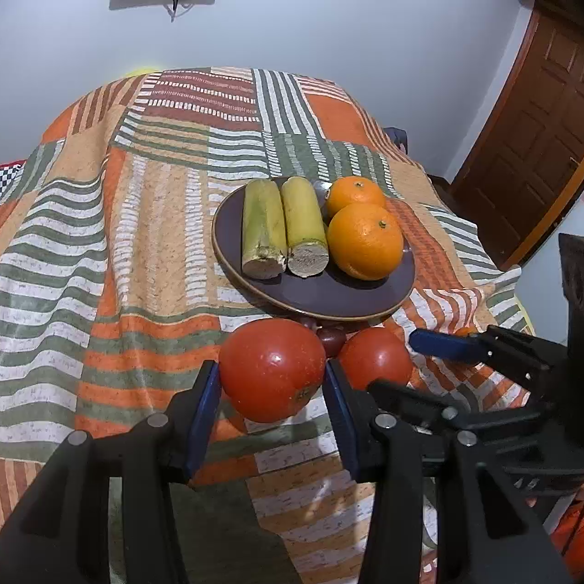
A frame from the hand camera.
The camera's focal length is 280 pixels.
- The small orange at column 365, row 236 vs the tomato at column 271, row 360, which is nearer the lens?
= tomato
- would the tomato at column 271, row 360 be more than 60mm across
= No.
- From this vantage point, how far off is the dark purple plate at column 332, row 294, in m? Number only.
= 0.223
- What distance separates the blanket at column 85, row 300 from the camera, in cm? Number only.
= 18.2
